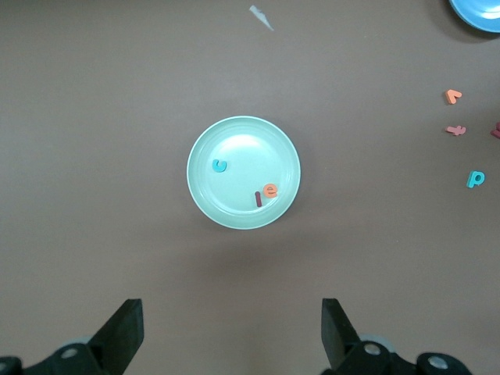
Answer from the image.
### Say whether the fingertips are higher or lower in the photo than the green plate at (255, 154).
lower

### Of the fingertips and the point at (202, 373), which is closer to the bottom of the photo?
the point at (202, 373)

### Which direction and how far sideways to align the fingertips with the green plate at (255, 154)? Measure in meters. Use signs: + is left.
-0.016

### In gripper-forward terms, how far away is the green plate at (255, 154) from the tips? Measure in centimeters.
38.5

